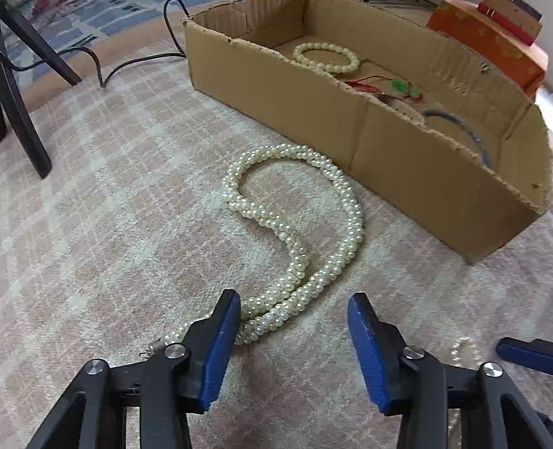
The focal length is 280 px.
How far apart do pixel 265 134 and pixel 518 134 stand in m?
0.22

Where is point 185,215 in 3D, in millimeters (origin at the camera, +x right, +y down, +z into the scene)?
(-49, -5, 146)

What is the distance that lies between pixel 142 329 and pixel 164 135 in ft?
0.42

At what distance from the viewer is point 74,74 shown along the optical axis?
0.21 m

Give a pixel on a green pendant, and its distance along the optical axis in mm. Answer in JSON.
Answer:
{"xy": [400, 89], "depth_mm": 215}

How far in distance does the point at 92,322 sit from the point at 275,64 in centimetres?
16.2

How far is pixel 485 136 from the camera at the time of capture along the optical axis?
195mm

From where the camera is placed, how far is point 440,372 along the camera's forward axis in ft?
0.20

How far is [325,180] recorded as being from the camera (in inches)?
6.39

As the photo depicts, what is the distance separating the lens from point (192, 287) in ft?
0.42

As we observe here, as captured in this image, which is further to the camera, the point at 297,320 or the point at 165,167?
the point at 165,167

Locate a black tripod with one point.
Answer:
(5, 77)

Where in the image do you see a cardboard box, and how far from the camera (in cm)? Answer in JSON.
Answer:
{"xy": [314, 91], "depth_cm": 12.8}

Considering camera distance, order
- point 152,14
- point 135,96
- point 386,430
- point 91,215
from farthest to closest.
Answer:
point 152,14
point 135,96
point 91,215
point 386,430

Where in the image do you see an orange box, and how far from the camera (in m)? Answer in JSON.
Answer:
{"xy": [491, 37], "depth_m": 0.845}

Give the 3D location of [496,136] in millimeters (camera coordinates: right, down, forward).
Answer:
(208, -86, 197)

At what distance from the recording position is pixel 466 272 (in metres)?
0.14

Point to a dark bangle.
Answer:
(473, 135)

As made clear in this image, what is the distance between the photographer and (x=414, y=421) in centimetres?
4.8

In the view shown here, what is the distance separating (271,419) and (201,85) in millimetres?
221

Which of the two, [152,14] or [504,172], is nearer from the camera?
[504,172]

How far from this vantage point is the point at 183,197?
0.15 meters
